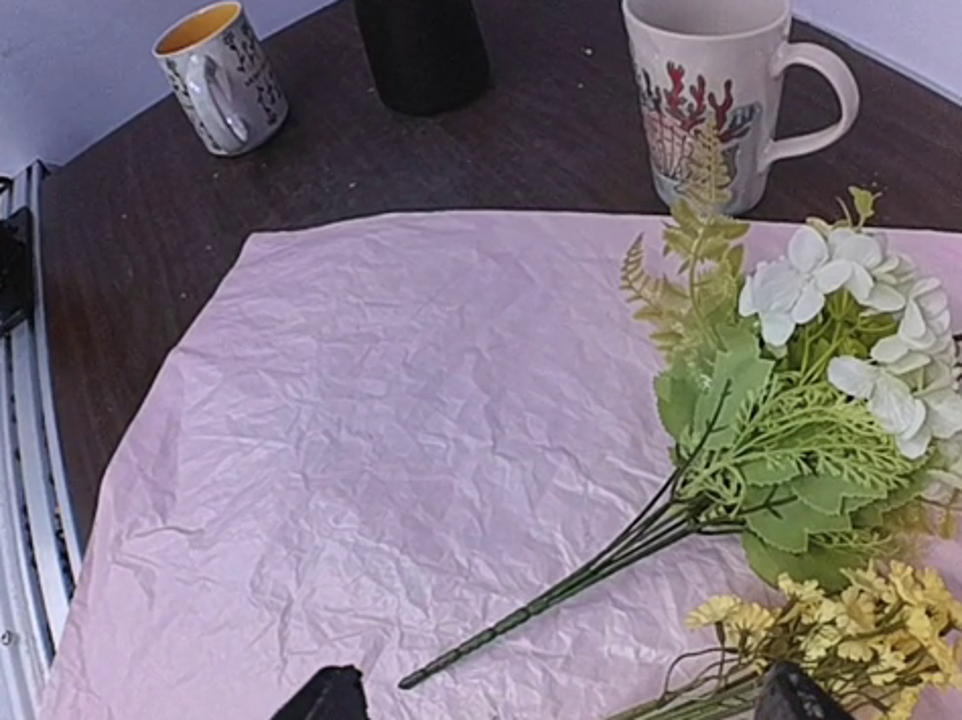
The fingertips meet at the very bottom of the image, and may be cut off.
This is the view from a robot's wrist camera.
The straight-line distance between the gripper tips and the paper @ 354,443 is 11.3 in.
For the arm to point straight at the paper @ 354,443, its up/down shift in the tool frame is 4.4 in down.
